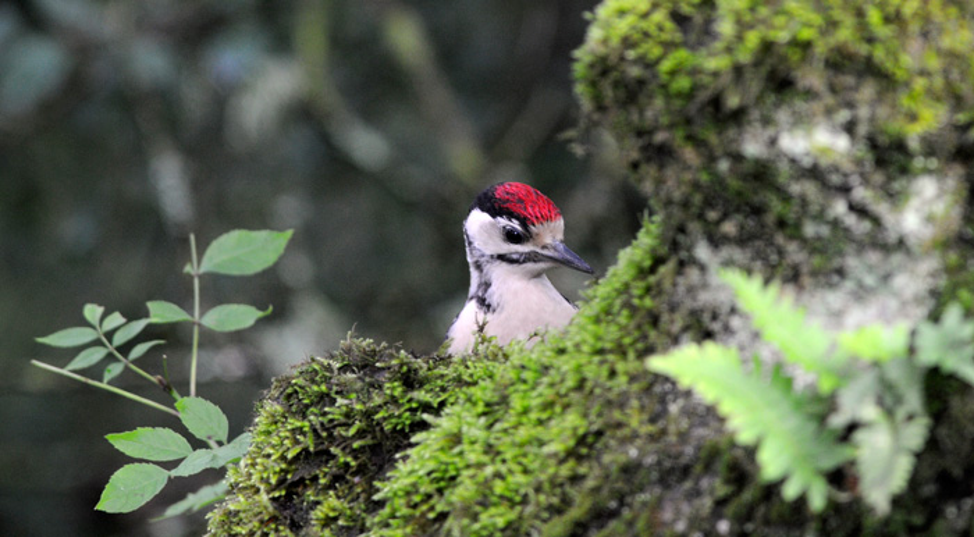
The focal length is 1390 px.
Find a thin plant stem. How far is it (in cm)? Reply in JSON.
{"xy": [195, 316], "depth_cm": 45.7}
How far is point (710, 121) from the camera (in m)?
0.336
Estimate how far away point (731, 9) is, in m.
0.336
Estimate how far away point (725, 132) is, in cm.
33.5
